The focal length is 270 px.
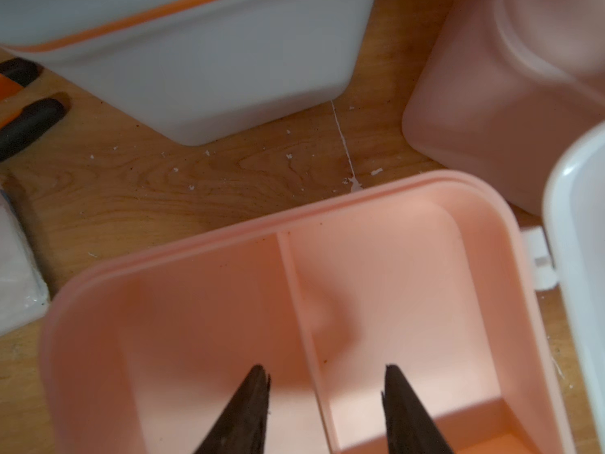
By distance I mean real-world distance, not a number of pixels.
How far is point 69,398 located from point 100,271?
38 mm

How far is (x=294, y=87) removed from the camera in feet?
0.561

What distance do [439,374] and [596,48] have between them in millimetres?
118

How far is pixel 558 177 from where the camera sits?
3.07 inches

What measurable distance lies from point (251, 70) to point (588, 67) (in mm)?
134

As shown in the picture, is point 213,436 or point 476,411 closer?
point 213,436

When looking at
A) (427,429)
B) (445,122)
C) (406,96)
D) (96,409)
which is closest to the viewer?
(427,429)

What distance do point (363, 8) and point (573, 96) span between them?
9.1cm

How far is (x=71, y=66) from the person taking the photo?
10.4cm

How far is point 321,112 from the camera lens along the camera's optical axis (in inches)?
8.62

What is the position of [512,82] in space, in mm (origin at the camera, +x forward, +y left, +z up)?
(99, -83, 53)

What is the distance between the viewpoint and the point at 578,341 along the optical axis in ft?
0.272

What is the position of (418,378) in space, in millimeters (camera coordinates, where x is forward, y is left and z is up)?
(109, -48, -58)

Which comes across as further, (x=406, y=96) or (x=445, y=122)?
(x=406, y=96)

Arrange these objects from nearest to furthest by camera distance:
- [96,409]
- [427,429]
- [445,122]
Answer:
1. [427,429]
2. [96,409]
3. [445,122]

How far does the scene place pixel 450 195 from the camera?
89 millimetres

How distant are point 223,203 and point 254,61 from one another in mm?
112

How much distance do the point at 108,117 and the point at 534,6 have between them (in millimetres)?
267

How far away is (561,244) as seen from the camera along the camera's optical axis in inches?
3.09

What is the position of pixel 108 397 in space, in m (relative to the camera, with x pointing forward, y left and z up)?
(0.101, 0.066, -0.055)

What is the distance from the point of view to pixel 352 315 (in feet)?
0.351

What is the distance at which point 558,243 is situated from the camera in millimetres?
79

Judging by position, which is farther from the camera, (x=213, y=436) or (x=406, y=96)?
(x=406, y=96)
